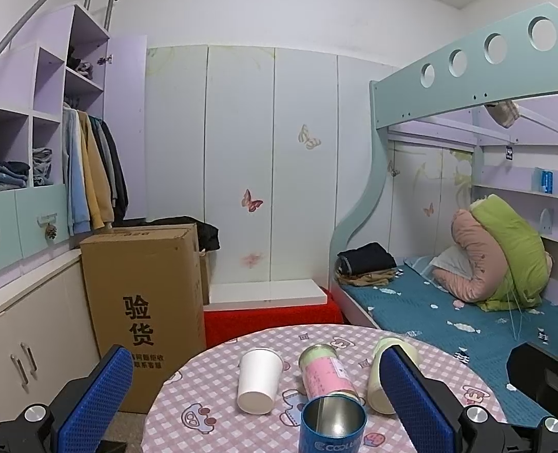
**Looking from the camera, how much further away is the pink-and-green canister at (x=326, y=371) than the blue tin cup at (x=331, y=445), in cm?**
17.7 cm.

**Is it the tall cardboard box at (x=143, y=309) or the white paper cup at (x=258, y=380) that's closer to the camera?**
The white paper cup.

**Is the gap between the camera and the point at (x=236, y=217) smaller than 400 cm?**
Yes.

